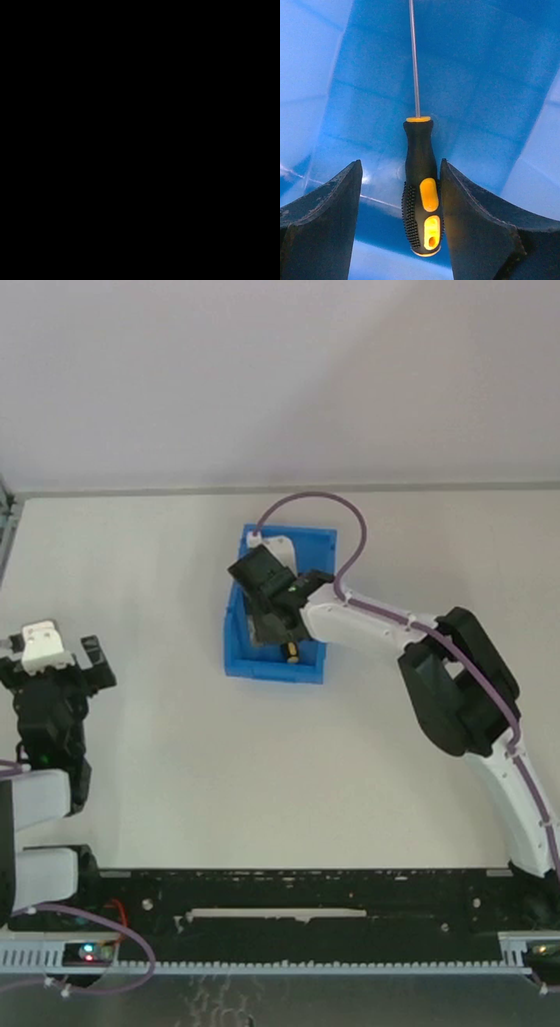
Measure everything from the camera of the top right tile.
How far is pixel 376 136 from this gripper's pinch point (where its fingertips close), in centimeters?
2.6

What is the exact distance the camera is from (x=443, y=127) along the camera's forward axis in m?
0.158

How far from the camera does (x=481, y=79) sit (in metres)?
0.151

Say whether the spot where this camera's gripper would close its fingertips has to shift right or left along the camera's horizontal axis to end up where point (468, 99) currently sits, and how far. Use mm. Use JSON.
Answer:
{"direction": "right", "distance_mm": 41}

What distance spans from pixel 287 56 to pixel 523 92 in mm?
128

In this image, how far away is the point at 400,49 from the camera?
0.145 m

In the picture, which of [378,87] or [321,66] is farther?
[378,87]

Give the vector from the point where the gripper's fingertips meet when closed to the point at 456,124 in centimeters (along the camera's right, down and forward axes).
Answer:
(3.4, -2.6, 0.9)

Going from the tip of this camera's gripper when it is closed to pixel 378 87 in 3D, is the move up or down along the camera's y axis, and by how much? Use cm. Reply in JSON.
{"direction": "up", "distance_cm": 4.8}

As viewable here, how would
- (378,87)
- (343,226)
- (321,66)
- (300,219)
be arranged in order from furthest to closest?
(378,87) → (321,66) → (343,226) → (300,219)

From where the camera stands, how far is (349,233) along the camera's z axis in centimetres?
11.0

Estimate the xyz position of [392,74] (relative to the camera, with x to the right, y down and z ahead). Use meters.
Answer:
(-0.016, -0.039, 0.149)

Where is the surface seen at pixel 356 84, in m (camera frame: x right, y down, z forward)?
(-0.039, -0.033, 0.149)

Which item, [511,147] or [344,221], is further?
[511,147]

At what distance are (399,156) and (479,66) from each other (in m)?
0.073

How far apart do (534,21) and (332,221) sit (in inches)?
5.75

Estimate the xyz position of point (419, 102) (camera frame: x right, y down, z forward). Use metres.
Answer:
(0.000, -0.022, 0.153)

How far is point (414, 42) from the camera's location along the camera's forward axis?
144 millimetres

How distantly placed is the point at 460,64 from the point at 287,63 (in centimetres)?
9.4

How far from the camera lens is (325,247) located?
77mm

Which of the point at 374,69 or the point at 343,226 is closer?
the point at 343,226

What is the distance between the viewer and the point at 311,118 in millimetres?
137

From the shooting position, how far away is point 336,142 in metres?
0.158

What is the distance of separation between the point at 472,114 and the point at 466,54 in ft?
0.116

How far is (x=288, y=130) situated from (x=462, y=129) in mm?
98

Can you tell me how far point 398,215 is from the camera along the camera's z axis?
17.3 centimetres

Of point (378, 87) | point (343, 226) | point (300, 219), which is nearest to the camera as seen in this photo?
point (300, 219)
